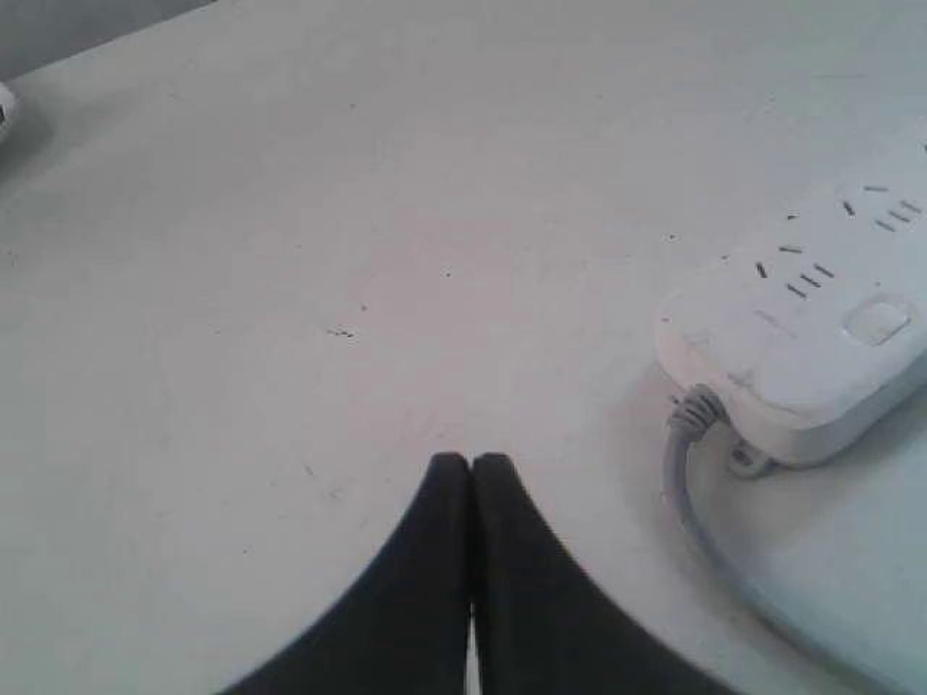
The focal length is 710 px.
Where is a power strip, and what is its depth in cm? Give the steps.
Position in the image: (803, 329)
Opposite edges: (773, 221), (909, 394)
Size in pixels = sqrt((909 - 773)**2 + (394 - 221)**2) = 220 px
Physical size ~ 6.6 cm
Depth = focal length * physical size / size in pixels = 710 * 6.6 / 220 = 21.3 cm
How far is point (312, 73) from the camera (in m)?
0.458
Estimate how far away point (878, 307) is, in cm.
20.3
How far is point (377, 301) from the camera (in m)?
0.296
